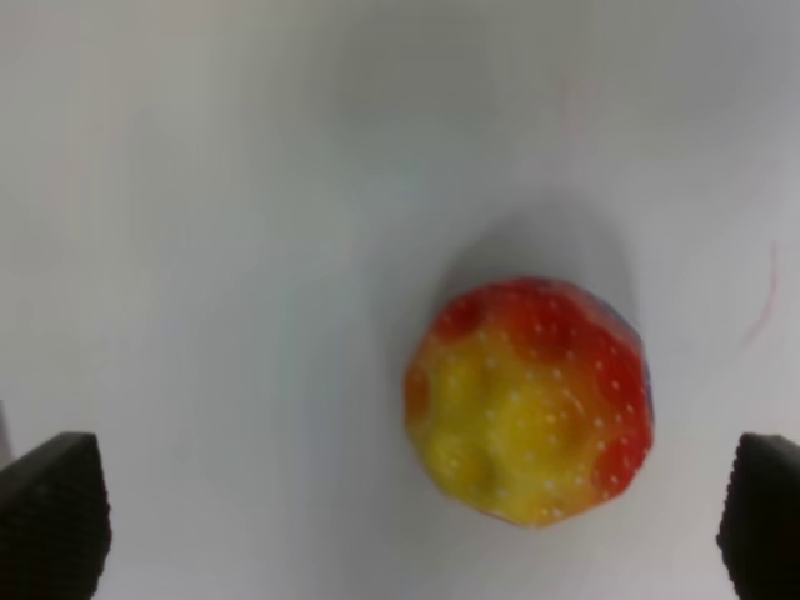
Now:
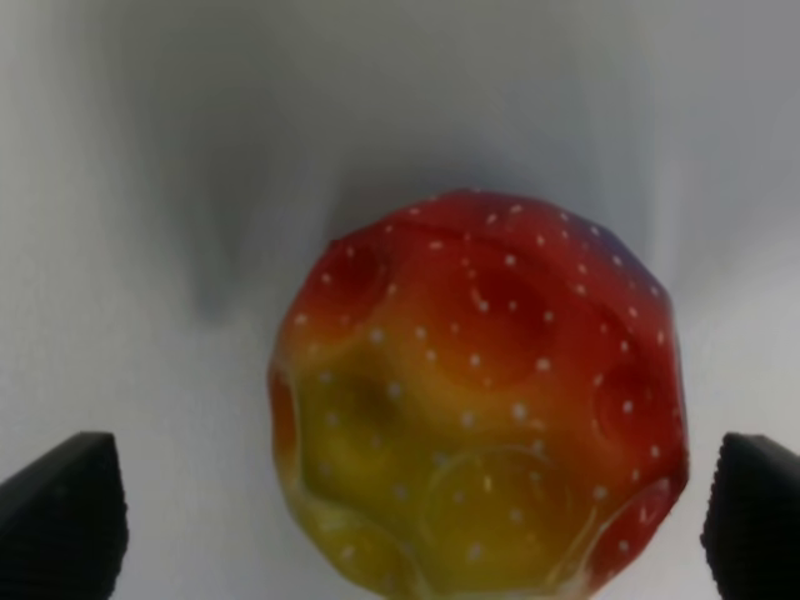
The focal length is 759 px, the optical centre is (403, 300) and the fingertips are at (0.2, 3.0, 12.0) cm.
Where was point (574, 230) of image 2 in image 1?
[587, 297]
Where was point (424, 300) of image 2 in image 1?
[506, 321]
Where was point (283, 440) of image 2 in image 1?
[415, 409]
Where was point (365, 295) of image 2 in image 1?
[472, 321]
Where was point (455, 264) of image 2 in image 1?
[523, 305]
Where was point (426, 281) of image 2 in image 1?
[507, 312]
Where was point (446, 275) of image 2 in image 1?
[518, 309]
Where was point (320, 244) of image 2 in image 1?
[434, 305]
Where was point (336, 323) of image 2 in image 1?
[455, 336]
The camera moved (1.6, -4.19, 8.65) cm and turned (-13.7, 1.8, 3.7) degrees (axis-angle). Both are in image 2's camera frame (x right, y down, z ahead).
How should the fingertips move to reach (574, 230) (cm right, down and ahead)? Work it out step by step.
In image 1: (587, 297)
Lens distortion: small
Without the rotation = (587, 297) rotated by (13.7, -1.8, -3.7) degrees = (561, 101)
Shift in y = 101 - 230 = -129 px
Pixels from centre = 101 - 300 = -199 px
Depth = (focal length × move down - pixels from centre × move ahead) / shift = (759 × (-4.19) - (-199) × 8.65) / (-129) = (-3180.21 - (-1721.35)) / (-129) = -1458.86 / (-129) = 11.3 cm
Right of the camera = (x - centre x) × depth / focal length = (574 - 403) × 11.3 / 759 = 2.5 cm
Down from the camera = (y - centre y) × depth / focal length = (230 - 300) × 11.3 / 759 = -1.0 cm
From the fingertips = (right, down, depth) - fingertips = (2.5, -1.0, 11.3) - (0.2, 3.0, 12.0) = (2.3, -4.0, -0.7) cm
Between the fingers? no
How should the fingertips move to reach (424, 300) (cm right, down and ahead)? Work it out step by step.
In image 1: (506, 321)
Lens distortion: small
Without the rotation = (506, 321) rotated by (13.7, -1.8, -3.7) degrees = (479, 131)
Shift in y = 131 - 300 = -169 px
Pixels from centre = 131 - 300 = -169 px
Depth = (focal length × move down - pixels from centre × move ahead) / shift = (759 × (-4.19) - (-169) × 8.65) / (-169) = (-3180.21 - (-1461.85)) / (-169) = -1718.36 / (-169) = 10.2 cm
Right of the camera = (x - centre x) × depth / focal length = (424 - 403) × 10.2 / 759 = 0.3 cm
Down from the camera = (y - centre y) × depth / focal length = (300 - 300) × 10.2 / 759 = 0.0 cm
From the fingertips = (right, down, depth) - fingertips = (0.3, 0.0, 10.2) - (0.2, 3.0, 12.0) = (0.1, -3.0, -1.8) cm
Between the fingers? no
